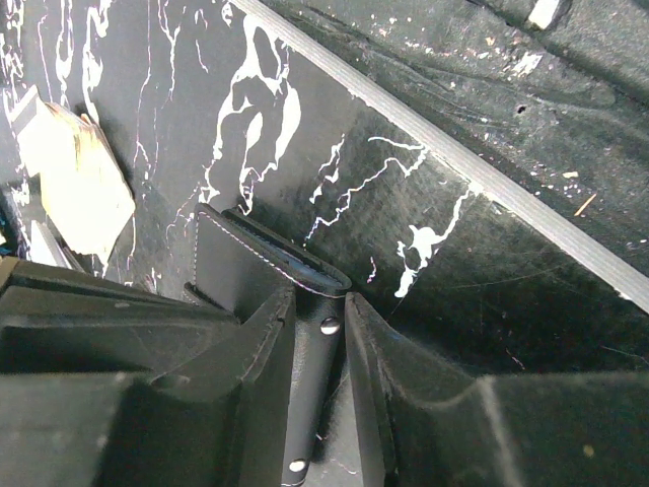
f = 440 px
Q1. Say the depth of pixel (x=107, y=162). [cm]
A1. 25.2 cm.

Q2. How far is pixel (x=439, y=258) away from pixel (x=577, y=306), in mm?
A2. 37 mm.

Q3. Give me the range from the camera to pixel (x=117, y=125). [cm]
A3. 24.3 cm.

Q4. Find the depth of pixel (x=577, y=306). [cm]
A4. 10.3 cm.

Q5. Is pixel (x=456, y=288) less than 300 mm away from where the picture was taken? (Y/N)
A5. Y.

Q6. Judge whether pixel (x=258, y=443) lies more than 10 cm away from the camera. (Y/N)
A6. N.

